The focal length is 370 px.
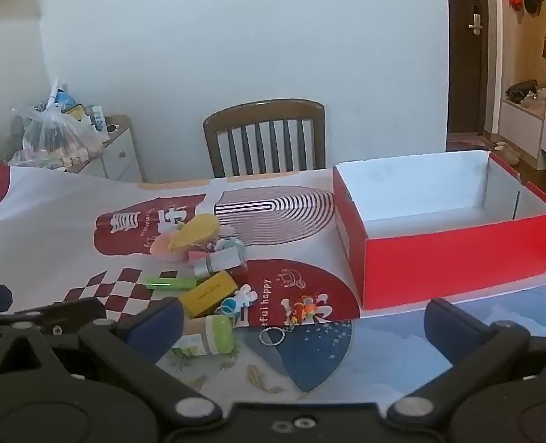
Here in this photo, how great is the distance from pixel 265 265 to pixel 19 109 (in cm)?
91.8

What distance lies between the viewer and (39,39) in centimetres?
117.1

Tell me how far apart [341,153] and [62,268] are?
3.774ft

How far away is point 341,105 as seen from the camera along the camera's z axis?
53.67 inches

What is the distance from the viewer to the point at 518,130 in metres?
2.437

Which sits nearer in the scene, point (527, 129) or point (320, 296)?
point (320, 296)

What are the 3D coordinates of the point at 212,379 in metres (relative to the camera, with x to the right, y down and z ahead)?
(-0.069, 0.172, 0.375)

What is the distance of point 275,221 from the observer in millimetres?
632

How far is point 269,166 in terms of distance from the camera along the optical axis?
147.6 cm

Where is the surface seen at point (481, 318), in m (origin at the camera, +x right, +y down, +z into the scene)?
(0.248, 0.119, 0.384)

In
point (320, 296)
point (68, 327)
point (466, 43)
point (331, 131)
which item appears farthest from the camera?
point (466, 43)

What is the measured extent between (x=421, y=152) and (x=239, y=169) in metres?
0.760

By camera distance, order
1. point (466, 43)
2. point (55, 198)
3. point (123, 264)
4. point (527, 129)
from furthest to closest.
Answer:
point (466, 43) > point (527, 129) > point (55, 198) > point (123, 264)

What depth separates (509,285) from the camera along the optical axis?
1.361ft

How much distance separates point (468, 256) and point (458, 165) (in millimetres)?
227

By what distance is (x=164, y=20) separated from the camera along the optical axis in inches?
47.22

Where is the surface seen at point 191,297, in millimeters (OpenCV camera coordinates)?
(-100, 93, 442)

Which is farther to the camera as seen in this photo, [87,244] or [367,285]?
[87,244]

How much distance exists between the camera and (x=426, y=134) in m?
1.416

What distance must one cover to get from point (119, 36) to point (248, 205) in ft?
3.401

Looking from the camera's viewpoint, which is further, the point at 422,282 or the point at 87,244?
the point at 87,244

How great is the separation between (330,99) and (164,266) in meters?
1.030

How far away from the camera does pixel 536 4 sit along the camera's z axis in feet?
6.653
